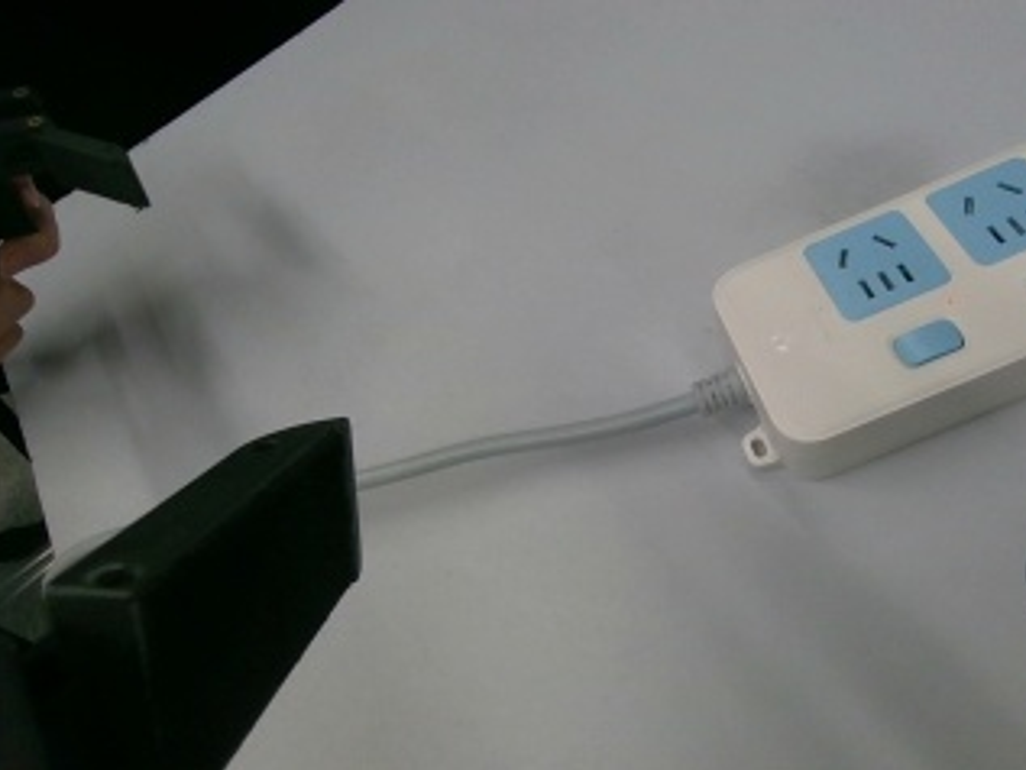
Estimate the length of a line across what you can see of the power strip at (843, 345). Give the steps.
Actual size ≈ 7.3 cm
Opposite edges: (800, 239), (886, 452)
Apparent size = √((886 - 800)² + (452 - 239)²) = 230 px
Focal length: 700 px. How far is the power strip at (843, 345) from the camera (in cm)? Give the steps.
Distance from the camera = focal length · actual size / apparent size = 700 · 7.3 / 230 = 22.2 cm
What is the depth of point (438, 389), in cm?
28.4
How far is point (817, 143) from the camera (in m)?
0.289
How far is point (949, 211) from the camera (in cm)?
21.7
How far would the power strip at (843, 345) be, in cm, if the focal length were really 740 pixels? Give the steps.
Distance from the camera = focal length · actual size / apparent size = 740 · 7.3 / 230 = 23.5 cm
